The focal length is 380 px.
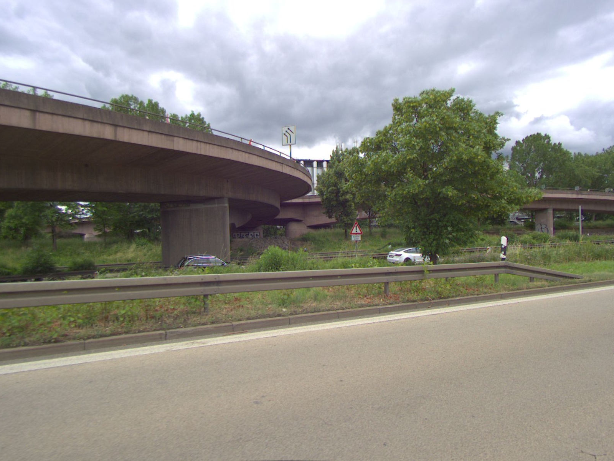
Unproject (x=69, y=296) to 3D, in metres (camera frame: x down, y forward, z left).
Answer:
(0.86, 4.95, 3.20)

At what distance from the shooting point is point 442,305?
26.0ft

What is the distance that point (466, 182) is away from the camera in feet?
53.7

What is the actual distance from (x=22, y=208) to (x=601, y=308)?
46429 millimetres

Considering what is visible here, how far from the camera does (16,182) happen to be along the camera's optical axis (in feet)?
52.8

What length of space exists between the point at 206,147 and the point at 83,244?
30.4 metres

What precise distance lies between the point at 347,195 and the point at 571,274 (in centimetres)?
4025

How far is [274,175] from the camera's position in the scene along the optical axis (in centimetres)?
3272

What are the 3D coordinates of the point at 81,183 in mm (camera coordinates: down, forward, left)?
(-2241, 18427, 11309)

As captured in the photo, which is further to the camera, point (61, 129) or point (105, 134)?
point (105, 134)

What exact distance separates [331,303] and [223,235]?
74.1ft

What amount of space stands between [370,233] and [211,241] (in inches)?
1360

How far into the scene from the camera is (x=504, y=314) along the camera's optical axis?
24.0 ft

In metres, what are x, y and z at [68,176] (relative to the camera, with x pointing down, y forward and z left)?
(-2.50, 17.94, 11.64)

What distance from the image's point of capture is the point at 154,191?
2243cm

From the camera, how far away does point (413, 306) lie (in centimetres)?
775

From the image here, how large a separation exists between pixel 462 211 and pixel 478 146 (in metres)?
2.75

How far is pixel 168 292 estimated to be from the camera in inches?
223

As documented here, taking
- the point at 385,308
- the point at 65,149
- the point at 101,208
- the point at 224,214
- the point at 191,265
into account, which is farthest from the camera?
the point at 101,208

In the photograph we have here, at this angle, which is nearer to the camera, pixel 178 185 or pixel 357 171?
pixel 357 171

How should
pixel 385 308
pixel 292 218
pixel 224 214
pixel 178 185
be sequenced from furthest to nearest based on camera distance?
pixel 292 218 → pixel 224 214 → pixel 178 185 → pixel 385 308

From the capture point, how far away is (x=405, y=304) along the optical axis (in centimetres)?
783

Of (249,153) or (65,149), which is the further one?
(249,153)
